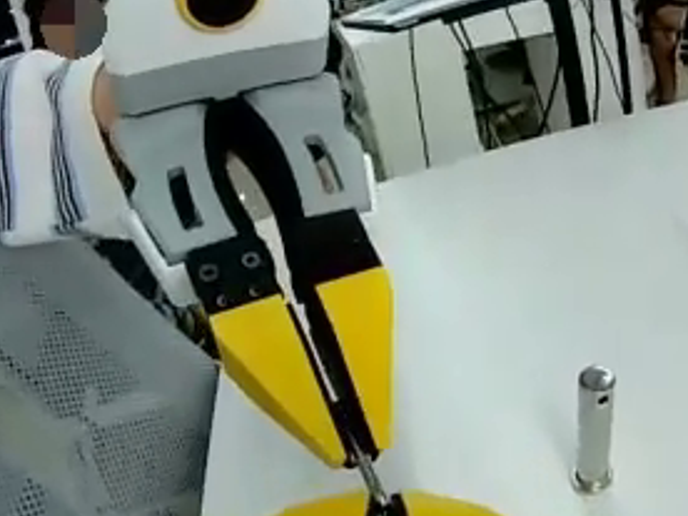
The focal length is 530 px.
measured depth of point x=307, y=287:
0.143 metres
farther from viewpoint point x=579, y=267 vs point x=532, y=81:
point x=532, y=81
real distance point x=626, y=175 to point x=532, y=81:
1.993 metres
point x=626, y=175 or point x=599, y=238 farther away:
point x=626, y=175
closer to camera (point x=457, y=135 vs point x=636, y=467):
point x=636, y=467
